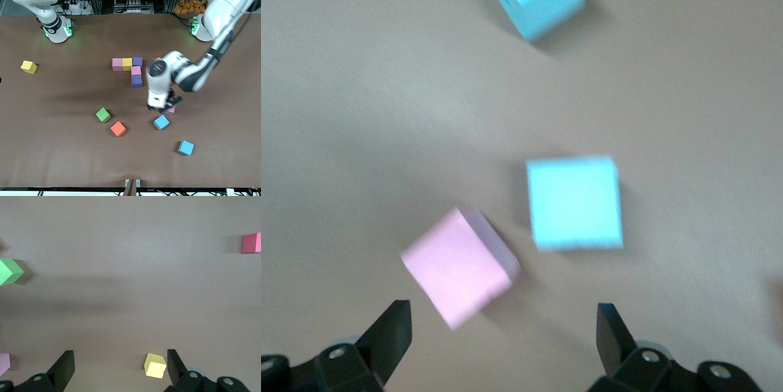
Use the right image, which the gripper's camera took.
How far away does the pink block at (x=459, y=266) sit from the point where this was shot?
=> 0.236 metres
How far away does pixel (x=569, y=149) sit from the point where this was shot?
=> 0.286 metres
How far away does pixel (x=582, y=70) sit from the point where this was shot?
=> 0.285 metres
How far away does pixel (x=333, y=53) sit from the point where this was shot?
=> 0.312 metres
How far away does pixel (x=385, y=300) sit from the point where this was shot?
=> 0.304 metres
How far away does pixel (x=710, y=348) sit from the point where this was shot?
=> 0.271 metres
